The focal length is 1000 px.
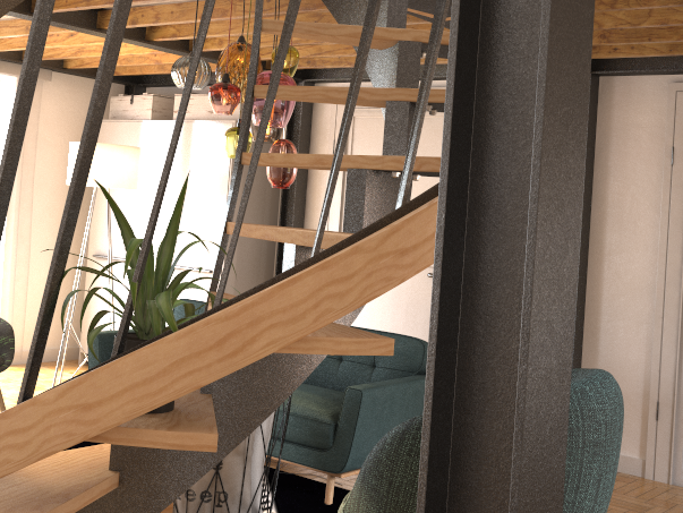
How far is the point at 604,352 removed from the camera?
20.3 feet

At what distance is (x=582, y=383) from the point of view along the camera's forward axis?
3.08m

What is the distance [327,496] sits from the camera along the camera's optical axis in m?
4.92

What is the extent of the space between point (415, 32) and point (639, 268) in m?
3.26

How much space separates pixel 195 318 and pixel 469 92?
3.74 ft

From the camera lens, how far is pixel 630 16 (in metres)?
4.76

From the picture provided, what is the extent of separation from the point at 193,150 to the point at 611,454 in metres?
4.92

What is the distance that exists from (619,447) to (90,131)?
6.27 ft

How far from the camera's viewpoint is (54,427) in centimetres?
224

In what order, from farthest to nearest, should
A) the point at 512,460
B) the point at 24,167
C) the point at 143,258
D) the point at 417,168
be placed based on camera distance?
the point at 24,167 → the point at 417,168 → the point at 143,258 → the point at 512,460

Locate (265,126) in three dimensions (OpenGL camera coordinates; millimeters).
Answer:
(-174, 299, -2285)

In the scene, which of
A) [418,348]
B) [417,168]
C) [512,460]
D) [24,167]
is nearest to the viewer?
[512,460]

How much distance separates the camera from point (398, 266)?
2355 millimetres

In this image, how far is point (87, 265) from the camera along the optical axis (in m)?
8.12

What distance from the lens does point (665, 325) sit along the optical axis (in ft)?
19.5

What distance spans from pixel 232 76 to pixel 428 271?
273 centimetres

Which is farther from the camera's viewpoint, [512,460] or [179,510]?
[179,510]

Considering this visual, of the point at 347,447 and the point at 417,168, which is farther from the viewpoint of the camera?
the point at 347,447

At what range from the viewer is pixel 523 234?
1288mm

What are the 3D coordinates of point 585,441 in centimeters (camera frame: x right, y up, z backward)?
(70, -53, -300)

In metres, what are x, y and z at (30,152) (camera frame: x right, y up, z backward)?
(-2.46, 0.82, -7.77)

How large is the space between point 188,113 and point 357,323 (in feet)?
6.67
